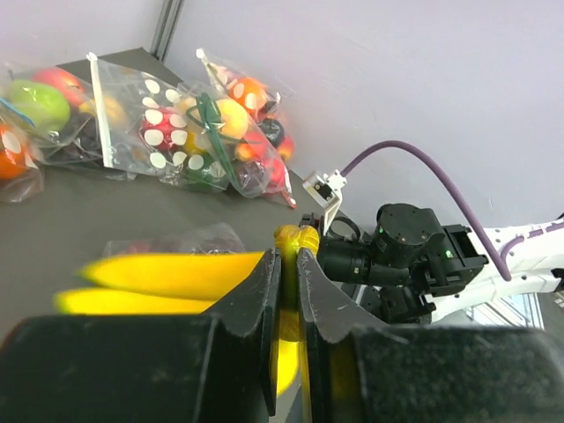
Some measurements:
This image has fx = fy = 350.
> How far away does the spot at x=269, y=107 sit from the point where this was shot (mm)? Roughly is fine.
Approximately 710mm
> How far away does the spot at x=97, y=254 sit from the point where this was shot (mm)? Roughly is fine.
Approximately 483mm
> How far away does the spot at x=159, y=39 sit from the point where this was shot (mm)? Roughly is fine.
Approximately 851mm
> How far away does the spot at x=392, y=310 sit from the point where this was shot (mm)? Roughly is fine.
Approximately 560mm
> How far away does the spot at x=263, y=297 sit from the point where this was shot (mm)? Roughly is fine.
Approximately 91mm
> How far away does the spot at x=36, y=237 sit from the point where this was shot (mm)? Roughly is fine.
Approximately 455mm
> Checking: how far is the spot at x=172, y=111 from my camera right now (mm)? Roughly is fine.
Approximately 614mm
